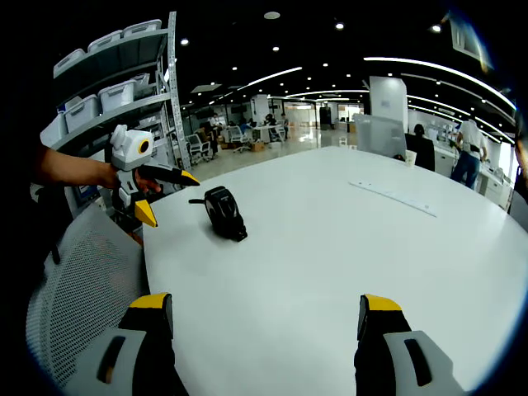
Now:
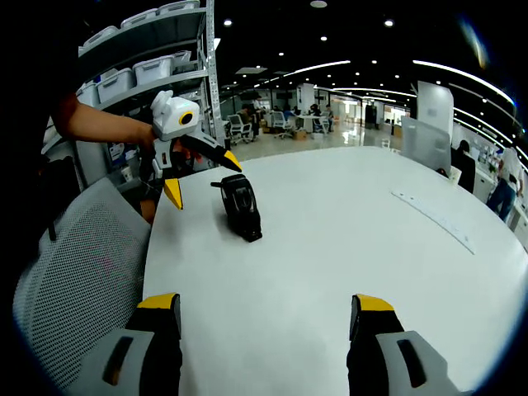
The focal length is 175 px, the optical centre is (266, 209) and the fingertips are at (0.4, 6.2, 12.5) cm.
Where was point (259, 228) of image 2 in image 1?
[244, 229]
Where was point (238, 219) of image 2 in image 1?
[224, 224]
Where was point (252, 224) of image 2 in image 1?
[238, 227]
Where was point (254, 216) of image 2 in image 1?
[238, 220]
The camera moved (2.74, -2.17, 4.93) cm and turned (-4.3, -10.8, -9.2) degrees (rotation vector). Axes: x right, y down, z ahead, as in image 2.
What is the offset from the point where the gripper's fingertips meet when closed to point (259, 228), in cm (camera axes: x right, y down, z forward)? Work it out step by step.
Same point in image 1: (244, 229)
Lens distortion: small
With the camera's turn undone = (244, 229) rotated by (4.3, 10.8, 9.2) degrees = (275, 215)
Parallax in x = 275 - 259 = 16 px
Pixels from centre = 275 - 266 = 9 px
Depth = (focal length * move right - pixels from centre * move ahead) / parallax = (175 * 2.74 - 9 * 4.93) / 16 = (479.5 - 44.37) / 16 = 435.13 / 16 = 27.2 cm
Right of the camera = (x - centre x) * depth / focal length = (259 - 266) * 27.2 / 175 = -1.1 cm
Down from the camera = (y - centre y) * depth / focal length = (228 - 209) * 27.2 / 175 = 3.0 cm
Offset = (right, down, depth) - fingertips = (-1.1, 3.0, 27.2) - (0.4, 6.2, 12.5) = (-1.5, -3.2, 14.7) cm
Between the fingers? no
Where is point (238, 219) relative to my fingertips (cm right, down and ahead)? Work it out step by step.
Same point in image 1: (224, 224)
Lens distortion: small
With the camera's turn undone = (224, 224) rotated by (4.3, 10.8, 9.2) degrees = (257, 207)
Parallax in x = 257 - 238 = 19 px
Pixels from centre = 257 - 266 = -9 px
Depth = (focal length * move right - pixels from centre * move ahead) / parallax = (175 * 2.74 - (-9) * 4.93) / 19 = (479.5 - (-44.37)) / 19 = 523.87 / 19 = 27.6 cm
Right of the camera = (x - centre x) * depth / focal length = (238 - 266) * 27.6 / 175 = -4.4 cm
Down from the camera = (y - centre y) * depth / focal length = (219 - 209) * 27.6 / 175 = 1.6 cm
Offset = (right, down, depth) - fingertips = (-4.4, 1.6, 27.6) - (0.4, 6.2, 12.5) = (-4.8, -4.6, 15.1) cm
Between the fingers? no
